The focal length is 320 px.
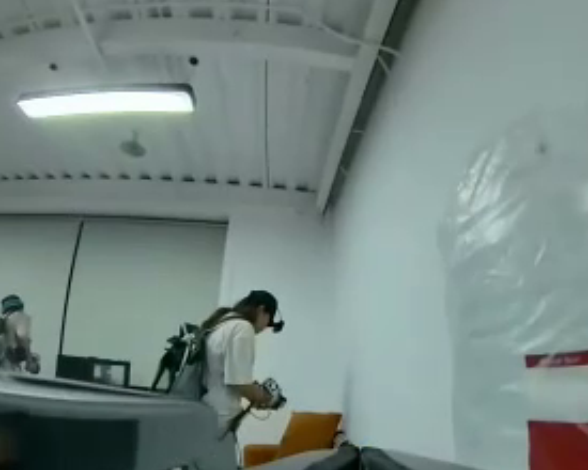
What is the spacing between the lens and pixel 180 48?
1.743m

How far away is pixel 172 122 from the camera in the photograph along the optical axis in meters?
2.678

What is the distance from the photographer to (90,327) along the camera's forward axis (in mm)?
3187

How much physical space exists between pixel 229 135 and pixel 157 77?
77.0 cm

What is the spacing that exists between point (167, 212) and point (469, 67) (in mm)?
3332

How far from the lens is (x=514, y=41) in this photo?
623mm

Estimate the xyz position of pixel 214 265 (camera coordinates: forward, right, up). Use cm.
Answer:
(345.4, -83.7, -31.4)

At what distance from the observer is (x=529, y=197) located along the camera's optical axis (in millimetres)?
193

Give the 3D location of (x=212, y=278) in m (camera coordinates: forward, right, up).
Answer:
(3.396, -0.852, -0.441)

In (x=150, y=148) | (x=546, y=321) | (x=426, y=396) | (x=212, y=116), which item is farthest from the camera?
(x=150, y=148)

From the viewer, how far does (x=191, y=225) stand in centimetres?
363.3

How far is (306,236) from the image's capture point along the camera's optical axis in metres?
3.399

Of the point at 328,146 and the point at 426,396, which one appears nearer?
the point at 426,396

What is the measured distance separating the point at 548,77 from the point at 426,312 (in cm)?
75.7

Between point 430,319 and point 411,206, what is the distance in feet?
1.610

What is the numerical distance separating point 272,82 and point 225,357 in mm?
1790

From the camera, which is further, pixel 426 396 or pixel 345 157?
pixel 345 157

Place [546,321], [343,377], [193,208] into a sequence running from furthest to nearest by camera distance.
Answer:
[193,208], [343,377], [546,321]

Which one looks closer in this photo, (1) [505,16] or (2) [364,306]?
(1) [505,16]

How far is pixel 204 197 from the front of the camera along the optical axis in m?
3.551

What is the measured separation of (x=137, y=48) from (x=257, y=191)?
200.3 cm

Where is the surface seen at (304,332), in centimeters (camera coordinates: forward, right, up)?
(294.1, 8.1, -90.3)

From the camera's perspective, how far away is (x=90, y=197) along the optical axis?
3.535 m
